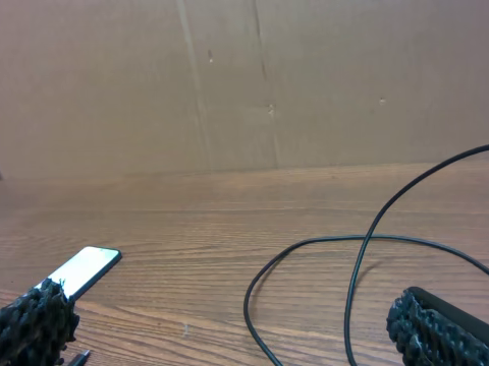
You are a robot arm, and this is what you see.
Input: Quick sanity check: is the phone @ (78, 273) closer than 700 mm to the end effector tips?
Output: yes
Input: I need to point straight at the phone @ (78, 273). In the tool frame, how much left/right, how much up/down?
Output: 216 mm to the left, 222 mm down
